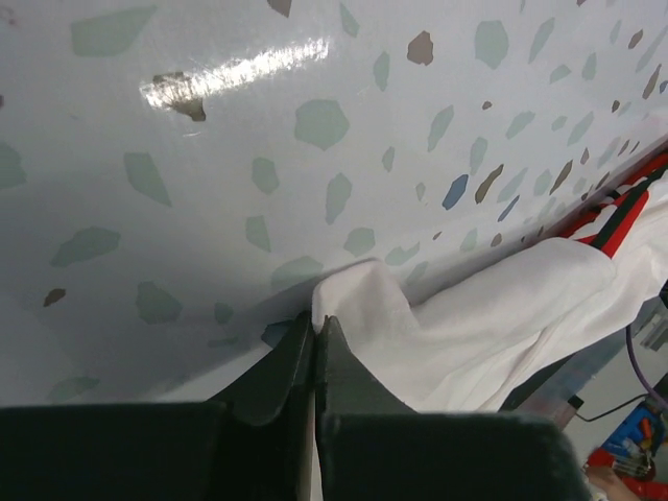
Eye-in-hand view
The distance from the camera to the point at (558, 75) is 16.3 centimeters.
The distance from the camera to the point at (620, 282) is 36.2 centimeters.
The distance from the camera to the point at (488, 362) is 28.3 centimeters.
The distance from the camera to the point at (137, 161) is 8.4 centimeters.
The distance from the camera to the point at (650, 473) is 229.9 centimeters.
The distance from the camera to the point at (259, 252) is 11.9 centimeters.
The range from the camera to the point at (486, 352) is 21.3 centimeters.
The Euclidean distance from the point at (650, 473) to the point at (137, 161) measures 313.0 centimeters.
